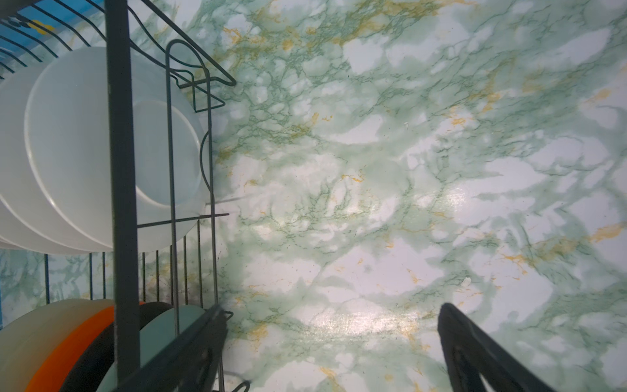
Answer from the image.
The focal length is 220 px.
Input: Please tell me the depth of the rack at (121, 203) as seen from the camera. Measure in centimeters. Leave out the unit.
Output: 13.0
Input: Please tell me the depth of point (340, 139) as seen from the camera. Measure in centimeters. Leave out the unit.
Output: 26.4
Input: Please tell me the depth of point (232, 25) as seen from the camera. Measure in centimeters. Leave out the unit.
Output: 30.9
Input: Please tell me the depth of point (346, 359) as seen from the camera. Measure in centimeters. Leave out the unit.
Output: 25.4
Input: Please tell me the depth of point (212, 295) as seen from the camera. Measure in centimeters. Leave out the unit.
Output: 30.1
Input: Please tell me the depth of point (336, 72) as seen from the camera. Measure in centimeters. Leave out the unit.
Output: 26.9
